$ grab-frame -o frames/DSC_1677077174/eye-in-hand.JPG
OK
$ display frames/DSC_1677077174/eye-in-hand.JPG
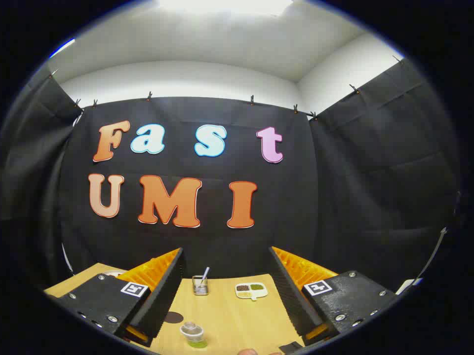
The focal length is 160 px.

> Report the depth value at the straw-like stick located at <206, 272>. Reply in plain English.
The straw-like stick located at <206, 272> sits about 0.627 m away.
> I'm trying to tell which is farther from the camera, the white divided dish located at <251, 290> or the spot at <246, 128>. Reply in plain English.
I'd go with the spot at <246, 128>.
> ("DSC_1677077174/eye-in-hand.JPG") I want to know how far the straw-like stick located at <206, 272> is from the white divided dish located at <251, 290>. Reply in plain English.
approx 0.246 m
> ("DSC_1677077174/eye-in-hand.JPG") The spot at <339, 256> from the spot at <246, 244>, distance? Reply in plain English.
Around 0.562 m, point to point.
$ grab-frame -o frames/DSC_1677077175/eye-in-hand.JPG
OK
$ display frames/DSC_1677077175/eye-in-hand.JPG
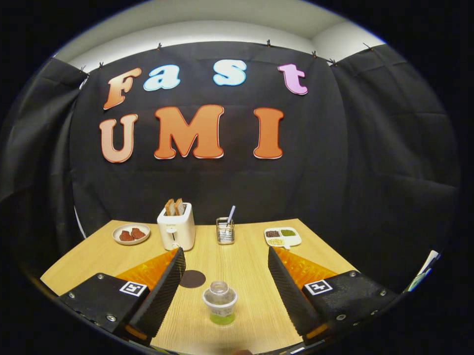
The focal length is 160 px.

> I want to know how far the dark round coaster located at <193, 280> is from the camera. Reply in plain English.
I'd estimate 0.381 m.
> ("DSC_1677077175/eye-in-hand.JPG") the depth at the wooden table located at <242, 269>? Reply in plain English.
Approximately 0.440 m.
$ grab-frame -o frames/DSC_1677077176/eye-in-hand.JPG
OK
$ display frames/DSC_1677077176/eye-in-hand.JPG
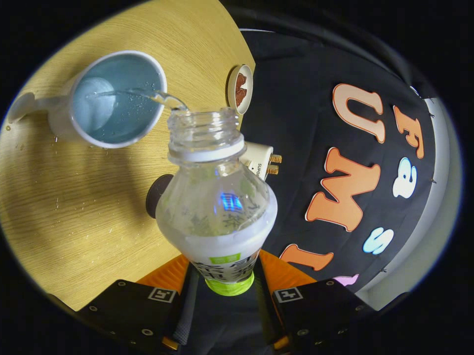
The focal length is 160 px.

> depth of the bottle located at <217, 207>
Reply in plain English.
0.069 m.
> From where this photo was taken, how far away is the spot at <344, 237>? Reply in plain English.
About 0.576 m.
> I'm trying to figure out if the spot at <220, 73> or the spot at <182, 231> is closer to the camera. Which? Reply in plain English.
That would be the spot at <182, 231>.
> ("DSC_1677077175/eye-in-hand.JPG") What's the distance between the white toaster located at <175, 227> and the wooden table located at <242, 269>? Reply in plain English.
Roughly 0.275 m.
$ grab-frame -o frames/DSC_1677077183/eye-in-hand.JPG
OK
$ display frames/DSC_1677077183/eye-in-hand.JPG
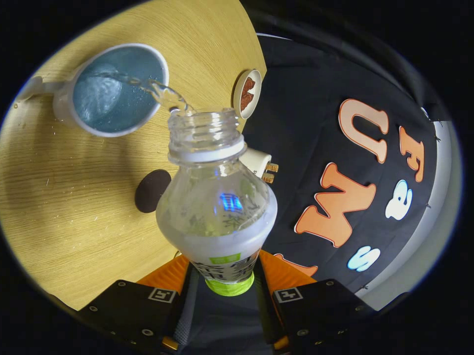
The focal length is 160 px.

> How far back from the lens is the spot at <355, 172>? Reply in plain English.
It's roughly 0.556 m from the lens.
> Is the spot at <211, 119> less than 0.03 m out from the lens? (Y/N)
N
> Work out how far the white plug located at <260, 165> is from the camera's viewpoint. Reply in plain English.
It's roughly 0.449 m from the lens.
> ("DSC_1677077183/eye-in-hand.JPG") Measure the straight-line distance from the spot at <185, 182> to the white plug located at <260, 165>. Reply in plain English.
I get 0.390 m.
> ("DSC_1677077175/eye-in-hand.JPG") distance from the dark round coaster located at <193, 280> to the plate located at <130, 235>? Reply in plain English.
I get 0.422 m.
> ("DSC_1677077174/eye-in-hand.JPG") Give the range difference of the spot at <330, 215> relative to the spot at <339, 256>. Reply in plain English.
0.156 m more distance.
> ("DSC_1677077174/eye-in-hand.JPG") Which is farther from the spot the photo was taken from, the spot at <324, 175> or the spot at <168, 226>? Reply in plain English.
Farther: the spot at <324, 175>
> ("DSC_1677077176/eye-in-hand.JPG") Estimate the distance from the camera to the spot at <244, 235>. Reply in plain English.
I'd say 0.068 m.
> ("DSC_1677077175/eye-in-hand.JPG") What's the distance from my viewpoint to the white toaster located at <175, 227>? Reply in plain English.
The camera is 0.501 m from the white toaster located at <175, 227>.
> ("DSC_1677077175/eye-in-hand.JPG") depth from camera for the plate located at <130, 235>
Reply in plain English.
Looks like 0.591 m.
